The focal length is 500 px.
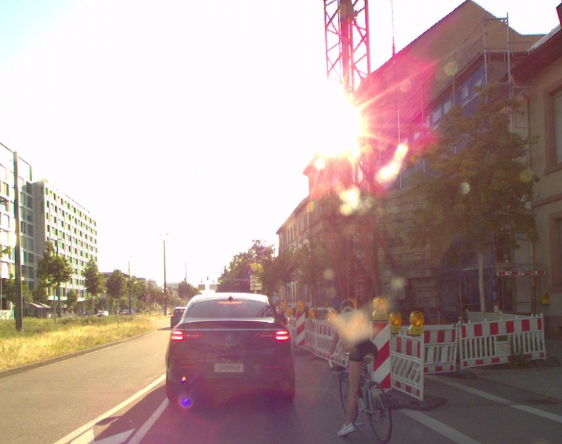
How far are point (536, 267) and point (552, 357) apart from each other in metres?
5.99

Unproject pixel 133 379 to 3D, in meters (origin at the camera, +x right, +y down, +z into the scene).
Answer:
(-3.06, 3.18, 9.56)

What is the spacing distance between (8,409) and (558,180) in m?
15.6

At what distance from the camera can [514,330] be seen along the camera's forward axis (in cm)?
1093

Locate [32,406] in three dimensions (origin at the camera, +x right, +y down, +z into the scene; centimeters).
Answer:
(-377, 273, 682)

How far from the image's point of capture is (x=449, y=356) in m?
11.5

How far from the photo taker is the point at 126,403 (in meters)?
7.21

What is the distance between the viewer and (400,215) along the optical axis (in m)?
17.5

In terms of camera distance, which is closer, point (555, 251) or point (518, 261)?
point (555, 251)

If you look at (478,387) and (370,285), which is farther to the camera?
(370,285)

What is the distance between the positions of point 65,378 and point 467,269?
43.7 feet

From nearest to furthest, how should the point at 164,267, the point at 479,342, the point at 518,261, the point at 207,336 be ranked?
the point at 207,336
the point at 479,342
the point at 518,261
the point at 164,267

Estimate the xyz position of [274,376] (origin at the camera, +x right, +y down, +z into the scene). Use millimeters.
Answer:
(-130, 2192, 6887)

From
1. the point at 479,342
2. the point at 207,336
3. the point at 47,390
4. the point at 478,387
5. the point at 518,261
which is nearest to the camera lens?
the point at 207,336

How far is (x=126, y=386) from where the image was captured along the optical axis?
344 inches

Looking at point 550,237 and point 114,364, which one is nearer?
point 114,364

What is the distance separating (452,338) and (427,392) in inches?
87.0

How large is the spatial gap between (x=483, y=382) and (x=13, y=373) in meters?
9.75

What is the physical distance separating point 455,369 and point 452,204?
396cm

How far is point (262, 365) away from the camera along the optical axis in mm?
6705

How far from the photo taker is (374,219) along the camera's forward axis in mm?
15968

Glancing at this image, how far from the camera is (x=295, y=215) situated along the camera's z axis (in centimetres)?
6043

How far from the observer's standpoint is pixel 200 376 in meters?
6.78
